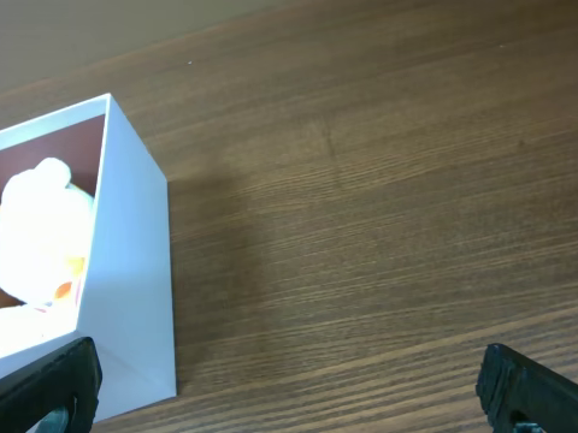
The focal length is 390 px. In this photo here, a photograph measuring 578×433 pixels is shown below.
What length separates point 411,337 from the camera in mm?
213

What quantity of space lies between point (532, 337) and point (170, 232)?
0.818ft

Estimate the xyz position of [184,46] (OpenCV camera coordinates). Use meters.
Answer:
(-0.140, -0.230, 0.526)

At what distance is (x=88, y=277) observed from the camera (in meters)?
0.177

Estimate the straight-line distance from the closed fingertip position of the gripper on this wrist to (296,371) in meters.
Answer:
0.131

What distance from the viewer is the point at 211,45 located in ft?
1.675

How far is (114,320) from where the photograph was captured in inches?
7.35

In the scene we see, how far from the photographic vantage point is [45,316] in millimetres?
218

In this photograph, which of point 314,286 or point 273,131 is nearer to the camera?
point 314,286

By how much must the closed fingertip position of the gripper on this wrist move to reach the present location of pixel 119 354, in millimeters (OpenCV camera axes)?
(-80, 29, 86)

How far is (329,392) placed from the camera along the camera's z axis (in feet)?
0.670

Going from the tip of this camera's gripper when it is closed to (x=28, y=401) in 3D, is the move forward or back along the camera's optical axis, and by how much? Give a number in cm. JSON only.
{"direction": "back", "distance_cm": 2.6}

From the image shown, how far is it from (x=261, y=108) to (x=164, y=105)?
12.3cm

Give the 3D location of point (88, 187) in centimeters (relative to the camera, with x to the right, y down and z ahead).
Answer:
(-16.8, -2.5, 32.9)

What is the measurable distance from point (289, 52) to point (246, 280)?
30.0cm

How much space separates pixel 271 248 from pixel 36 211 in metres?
0.154

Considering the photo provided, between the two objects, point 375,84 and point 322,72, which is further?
point 322,72

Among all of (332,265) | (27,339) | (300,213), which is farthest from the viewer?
(300,213)

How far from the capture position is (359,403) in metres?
0.198

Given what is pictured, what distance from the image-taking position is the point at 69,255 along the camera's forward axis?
241 millimetres

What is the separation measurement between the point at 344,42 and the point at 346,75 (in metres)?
0.067

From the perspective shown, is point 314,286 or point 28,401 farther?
point 314,286

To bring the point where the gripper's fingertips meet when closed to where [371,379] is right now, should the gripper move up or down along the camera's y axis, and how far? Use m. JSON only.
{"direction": "down", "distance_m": 0.051}

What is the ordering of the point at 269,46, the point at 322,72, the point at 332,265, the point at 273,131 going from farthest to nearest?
the point at 269,46, the point at 322,72, the point at 273,131, the point at 332,265

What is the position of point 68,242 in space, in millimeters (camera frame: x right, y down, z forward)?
(-137, 16, 244)

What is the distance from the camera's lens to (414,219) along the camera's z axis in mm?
262

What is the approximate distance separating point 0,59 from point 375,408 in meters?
0.654
